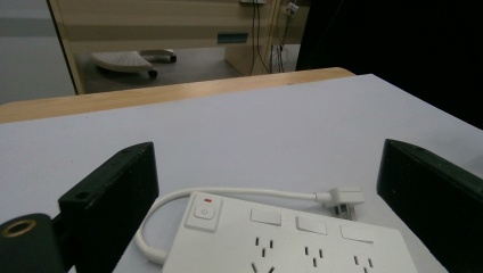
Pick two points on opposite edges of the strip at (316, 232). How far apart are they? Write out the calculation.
Physical size ≈ 21.2 cm
Edges: (178, 232), (399, 232)
Apparent size = 399 − 178 = 221 px
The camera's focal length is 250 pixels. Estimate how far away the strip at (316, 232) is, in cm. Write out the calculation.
Depth = focal length × physical size / apparent size = 250 × 21.2 / 221 = 24.0 cm
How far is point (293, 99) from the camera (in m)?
0.488
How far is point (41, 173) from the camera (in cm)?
27.4
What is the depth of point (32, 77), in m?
1.174
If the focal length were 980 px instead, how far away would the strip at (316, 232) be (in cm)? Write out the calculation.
Depth = focal length × physical size / apparent size = 980 × 21.2 / 221 = 94.0 cm
